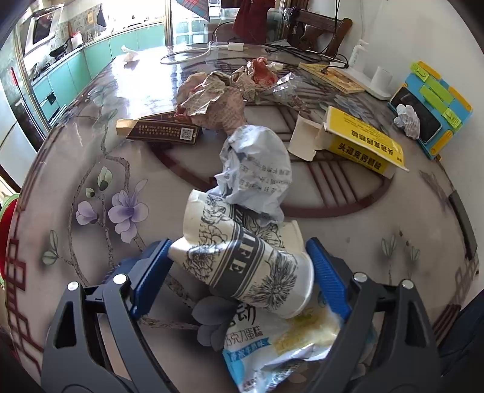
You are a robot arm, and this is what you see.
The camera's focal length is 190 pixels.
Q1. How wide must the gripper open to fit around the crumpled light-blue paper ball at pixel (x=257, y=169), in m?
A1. Probably around 0.047 m.

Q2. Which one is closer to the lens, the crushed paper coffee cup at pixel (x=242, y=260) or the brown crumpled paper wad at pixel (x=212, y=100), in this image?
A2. The crushed paper coffee cup is closest.

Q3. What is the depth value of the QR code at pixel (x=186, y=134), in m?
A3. It's 0.176 m away.

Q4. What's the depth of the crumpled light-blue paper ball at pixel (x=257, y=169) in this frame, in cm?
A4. Roughly 11.7 cm from the viewpoint.

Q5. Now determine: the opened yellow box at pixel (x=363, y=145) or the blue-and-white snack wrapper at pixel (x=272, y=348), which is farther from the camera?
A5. Looks like the opened yellow box.

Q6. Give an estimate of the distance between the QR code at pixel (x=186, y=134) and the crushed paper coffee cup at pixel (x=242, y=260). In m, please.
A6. Roughly 0.138 m in a straight line.

